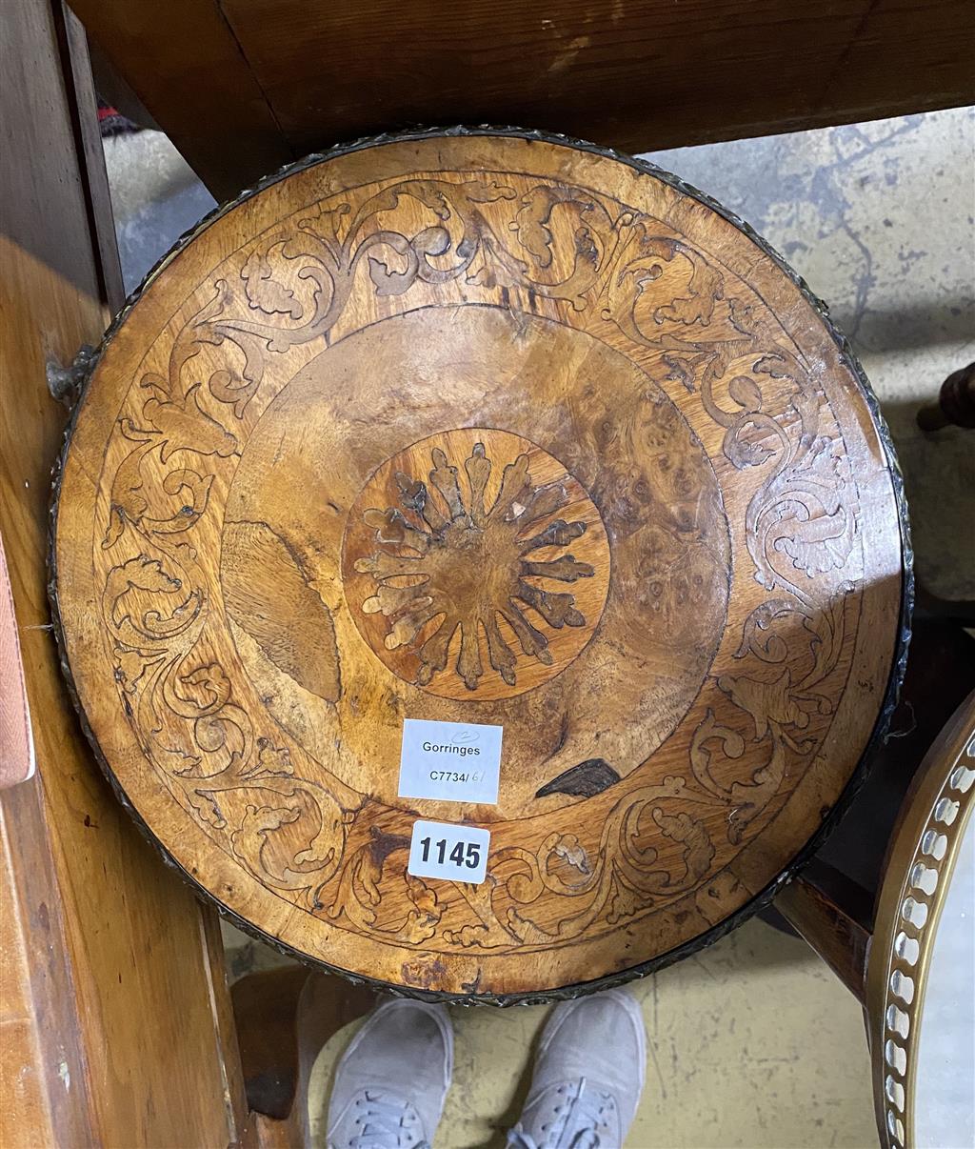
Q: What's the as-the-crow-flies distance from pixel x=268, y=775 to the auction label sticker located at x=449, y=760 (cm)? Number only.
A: 8.0
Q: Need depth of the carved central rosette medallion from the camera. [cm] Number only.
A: 50.9
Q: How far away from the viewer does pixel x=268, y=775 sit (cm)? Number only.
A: 50.6
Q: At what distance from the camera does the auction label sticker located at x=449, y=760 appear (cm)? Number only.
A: 50.4
